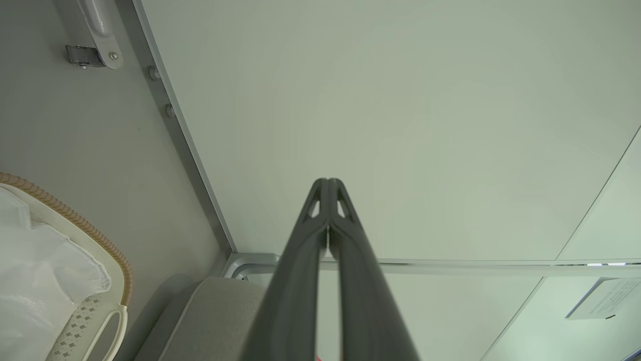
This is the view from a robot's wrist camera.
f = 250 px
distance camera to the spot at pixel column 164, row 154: 659 mm
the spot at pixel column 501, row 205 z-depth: 623 mm
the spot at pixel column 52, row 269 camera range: 323 mm
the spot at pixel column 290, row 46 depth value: 508 mm
